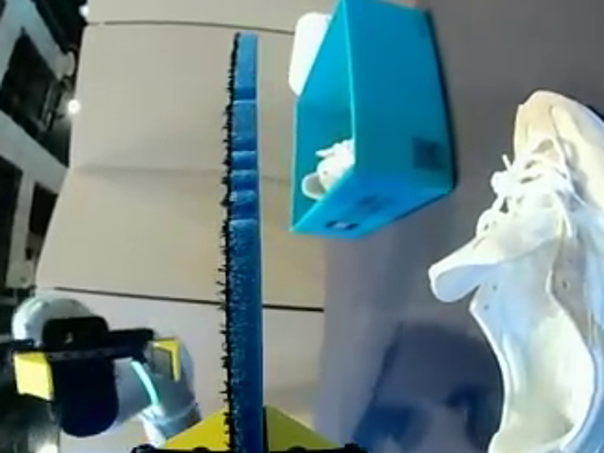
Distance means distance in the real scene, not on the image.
measured distance the point at (271,276) to the point at (517,198) ... 1.58 m
camera range to the point at (271,276) ... 1.78 m
measured depth of the point at (194,261) ... 1.72 m
estimated depth of the point at (0,276) ... 4.22 m
more remote of the point at (517,198) and the point at (107,312) ... the point at (107,312)
the point at (120,414) distance to camera ... 0.31 m
